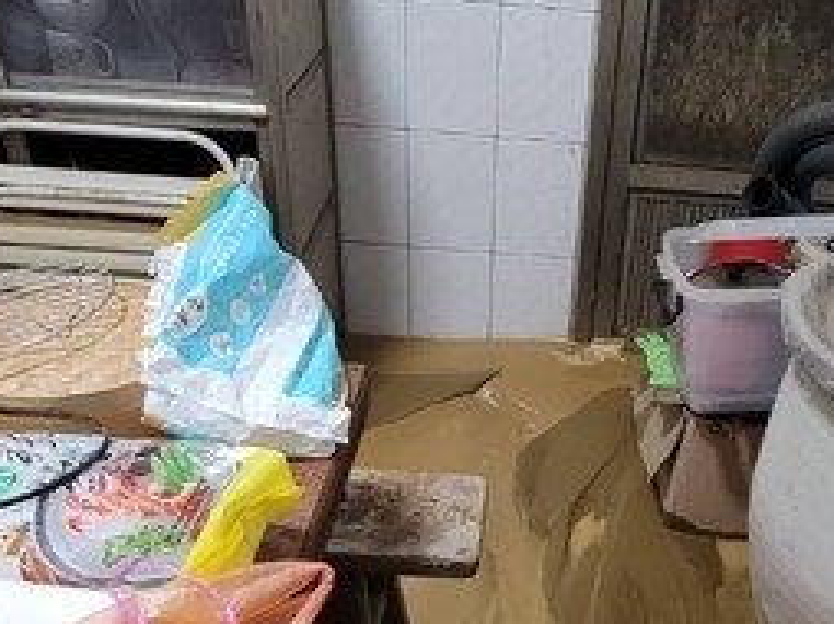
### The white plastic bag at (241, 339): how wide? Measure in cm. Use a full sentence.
Edge to edge, the white plastic bag at (241, 339) spans 25.2 centimetres.

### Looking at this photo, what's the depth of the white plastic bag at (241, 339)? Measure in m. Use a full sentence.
The range from the camera to the white plastic bag at (241, 339) is 1.250 metres.

